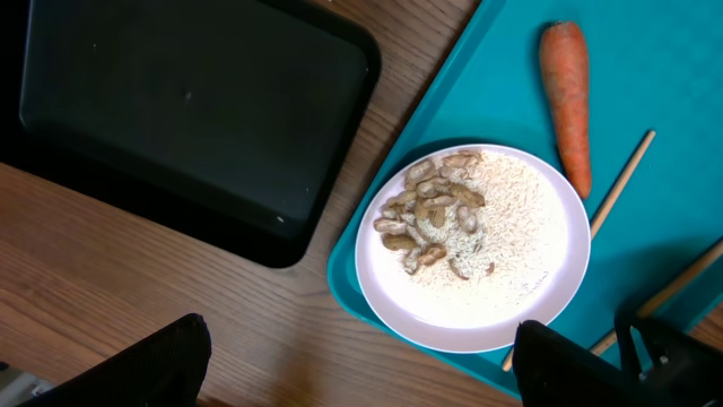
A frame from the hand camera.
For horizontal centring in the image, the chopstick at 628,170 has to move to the left.
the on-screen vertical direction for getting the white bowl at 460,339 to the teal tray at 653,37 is up
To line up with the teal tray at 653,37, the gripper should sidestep right.
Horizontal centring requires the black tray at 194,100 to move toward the right.
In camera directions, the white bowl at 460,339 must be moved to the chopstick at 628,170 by 120 mm to the right, 148 mm up and 45 mm back.
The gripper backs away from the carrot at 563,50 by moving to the left.
